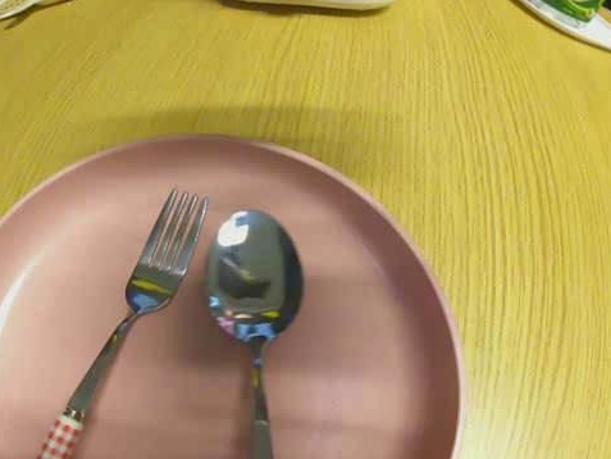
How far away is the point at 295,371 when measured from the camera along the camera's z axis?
5.87 inches

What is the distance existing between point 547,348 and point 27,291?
0.235 metres

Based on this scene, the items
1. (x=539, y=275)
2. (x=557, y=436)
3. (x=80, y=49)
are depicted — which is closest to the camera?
(x=557, y=436)

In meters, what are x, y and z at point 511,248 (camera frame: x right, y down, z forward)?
(0.096, 0.005, 0.181)

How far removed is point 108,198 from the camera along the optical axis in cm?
17.6

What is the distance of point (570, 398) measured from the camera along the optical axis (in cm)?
14.6

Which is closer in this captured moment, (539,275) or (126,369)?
(126,369)

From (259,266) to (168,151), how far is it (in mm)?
69

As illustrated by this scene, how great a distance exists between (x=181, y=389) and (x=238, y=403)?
0.024 metres

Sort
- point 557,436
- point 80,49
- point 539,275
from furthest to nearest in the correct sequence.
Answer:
point 80,49 > point 539,275 > point 557,436

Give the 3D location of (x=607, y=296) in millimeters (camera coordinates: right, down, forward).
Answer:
(151, 26, 169)

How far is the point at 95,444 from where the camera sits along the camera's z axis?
5.18 inches

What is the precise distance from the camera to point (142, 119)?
0.721 ft

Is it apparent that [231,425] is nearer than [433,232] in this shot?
Yes

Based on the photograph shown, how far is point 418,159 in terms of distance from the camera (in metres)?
0.204

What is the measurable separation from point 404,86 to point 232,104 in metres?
0.098

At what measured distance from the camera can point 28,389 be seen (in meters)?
0.140

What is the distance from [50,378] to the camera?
0.144 meters

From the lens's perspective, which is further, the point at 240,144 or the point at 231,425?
the point at 240,144

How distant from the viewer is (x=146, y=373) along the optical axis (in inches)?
5.81

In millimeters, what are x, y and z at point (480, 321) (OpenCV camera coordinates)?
(76, 41, 165)

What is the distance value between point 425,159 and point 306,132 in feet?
0.199

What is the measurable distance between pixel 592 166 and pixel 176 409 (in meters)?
0.266
